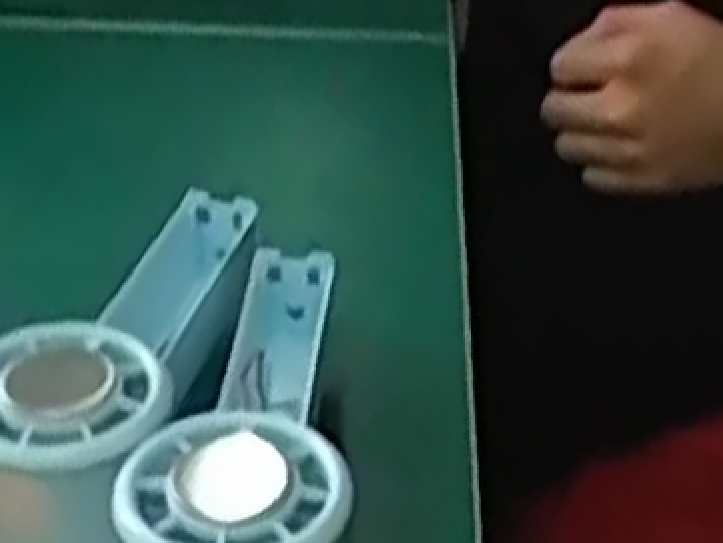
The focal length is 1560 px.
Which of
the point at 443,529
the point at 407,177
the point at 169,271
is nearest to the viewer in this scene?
the point at 443,529

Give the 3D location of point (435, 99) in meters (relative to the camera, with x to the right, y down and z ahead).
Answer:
(0.031, -0.073, 0.660)

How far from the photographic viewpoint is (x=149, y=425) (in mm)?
406

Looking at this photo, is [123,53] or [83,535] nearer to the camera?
[83,535]

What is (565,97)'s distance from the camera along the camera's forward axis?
73.7 centimetres

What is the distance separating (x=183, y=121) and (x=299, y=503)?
31.0 centimetres

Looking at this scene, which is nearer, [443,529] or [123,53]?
[443,529]

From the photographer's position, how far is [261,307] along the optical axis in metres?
0.499

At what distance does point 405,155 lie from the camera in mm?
634

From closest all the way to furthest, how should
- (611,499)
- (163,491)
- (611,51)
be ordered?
(163,491), (611,51), (611,499)

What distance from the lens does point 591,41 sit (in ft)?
2.404

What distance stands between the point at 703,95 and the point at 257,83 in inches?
9.15

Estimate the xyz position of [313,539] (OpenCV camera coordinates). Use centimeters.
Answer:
(-1.2, 6.5, 37.6)

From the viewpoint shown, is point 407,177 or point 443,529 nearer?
point 443,529

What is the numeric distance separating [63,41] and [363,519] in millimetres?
304

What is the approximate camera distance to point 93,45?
2.199ft

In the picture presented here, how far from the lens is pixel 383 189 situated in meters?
0.626

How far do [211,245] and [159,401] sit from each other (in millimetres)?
119

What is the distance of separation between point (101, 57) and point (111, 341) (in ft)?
0.881

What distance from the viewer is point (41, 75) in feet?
2.218

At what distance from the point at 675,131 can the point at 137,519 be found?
48.9cm

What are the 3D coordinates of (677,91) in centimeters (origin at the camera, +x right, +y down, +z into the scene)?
(15.7, -8.9, 76.4)

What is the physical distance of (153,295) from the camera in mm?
530
